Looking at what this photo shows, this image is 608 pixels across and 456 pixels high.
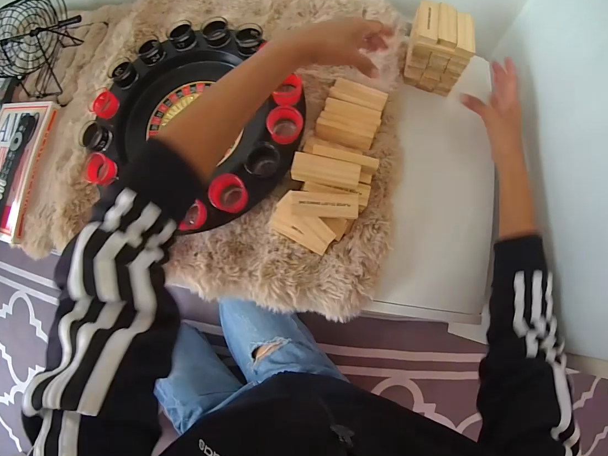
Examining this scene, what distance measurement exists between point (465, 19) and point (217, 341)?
0.76 m

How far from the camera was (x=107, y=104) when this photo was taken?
369 mm

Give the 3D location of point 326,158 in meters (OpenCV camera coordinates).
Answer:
(0.022, -0.070, 0.339)

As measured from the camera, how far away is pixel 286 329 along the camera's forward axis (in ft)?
2.01

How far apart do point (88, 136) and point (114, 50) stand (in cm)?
16.7

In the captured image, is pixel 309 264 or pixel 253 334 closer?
pixel 309 264

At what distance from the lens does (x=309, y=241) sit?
1.187ft

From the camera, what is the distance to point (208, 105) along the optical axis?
0.24 meters

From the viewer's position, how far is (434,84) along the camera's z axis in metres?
0.41

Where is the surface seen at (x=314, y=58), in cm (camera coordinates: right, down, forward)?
(0.9, -15.4, 28.2)

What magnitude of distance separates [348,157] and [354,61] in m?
0.10

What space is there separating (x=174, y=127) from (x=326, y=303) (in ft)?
0.79

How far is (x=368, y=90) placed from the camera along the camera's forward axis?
0.40 metres

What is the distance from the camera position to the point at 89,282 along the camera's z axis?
15.7 cm

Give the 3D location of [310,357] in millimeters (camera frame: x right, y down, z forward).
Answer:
(11, 226, 563)

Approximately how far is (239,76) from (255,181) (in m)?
0.13

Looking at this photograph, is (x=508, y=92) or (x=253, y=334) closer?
(x=508, y=92)

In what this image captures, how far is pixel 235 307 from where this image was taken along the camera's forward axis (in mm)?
659

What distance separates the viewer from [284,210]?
1.162 ft

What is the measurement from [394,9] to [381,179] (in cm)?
27.8
